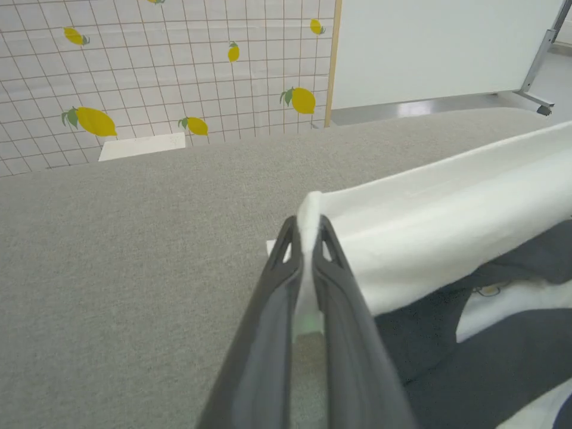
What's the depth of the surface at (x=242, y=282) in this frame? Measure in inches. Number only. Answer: 9.4
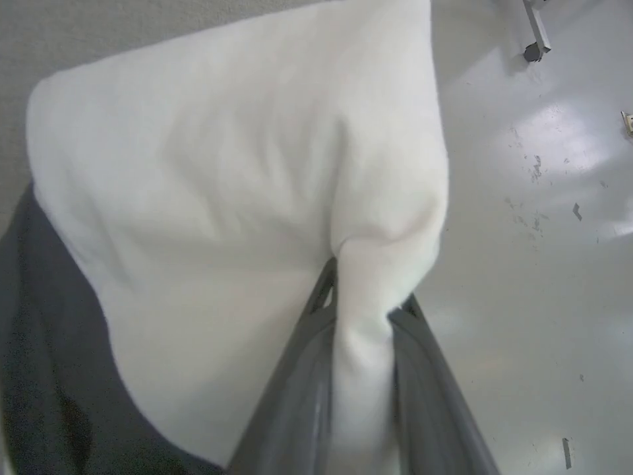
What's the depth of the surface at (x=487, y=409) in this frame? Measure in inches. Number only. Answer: 24.7
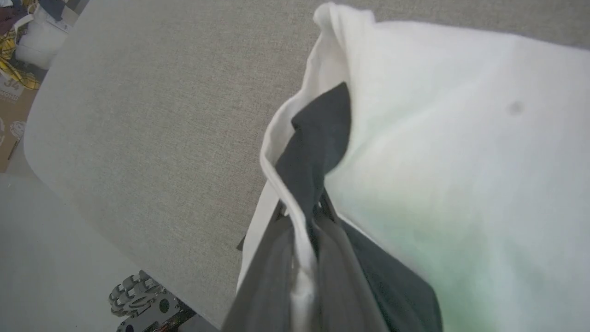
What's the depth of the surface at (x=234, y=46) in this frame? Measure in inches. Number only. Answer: 8.2
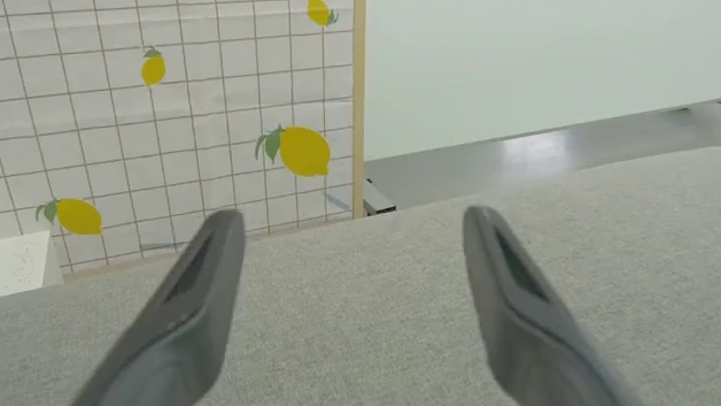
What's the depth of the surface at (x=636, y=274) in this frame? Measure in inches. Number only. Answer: 12.5
